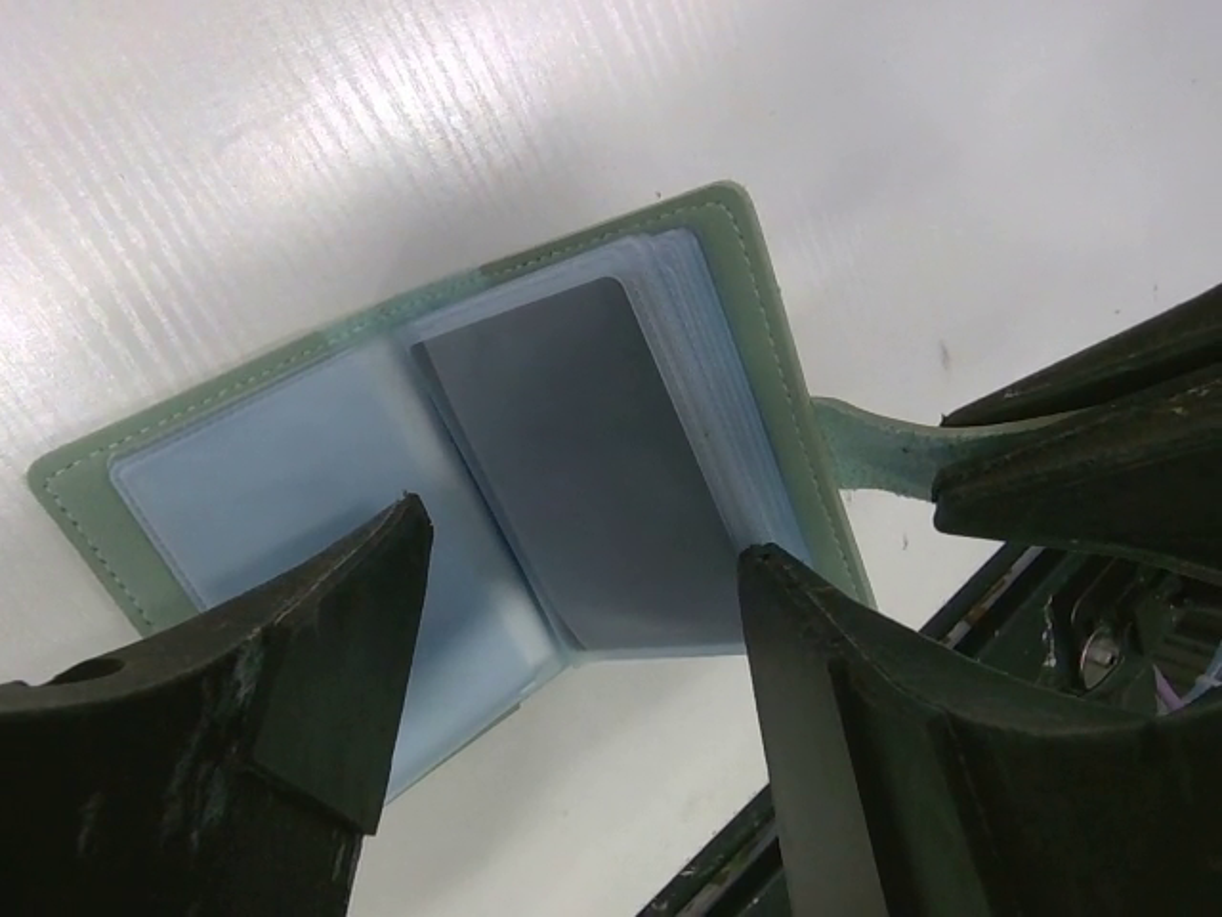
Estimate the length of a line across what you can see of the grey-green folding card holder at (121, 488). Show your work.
Actual span ≈ 10.3 cm
Opposite edges: (375, 308), (530, 692)
Span in pixels = √((530 - 375)² + (692 - 308)²) = 414 px
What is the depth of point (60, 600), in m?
0.141
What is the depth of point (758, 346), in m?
0.129
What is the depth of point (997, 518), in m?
0.115
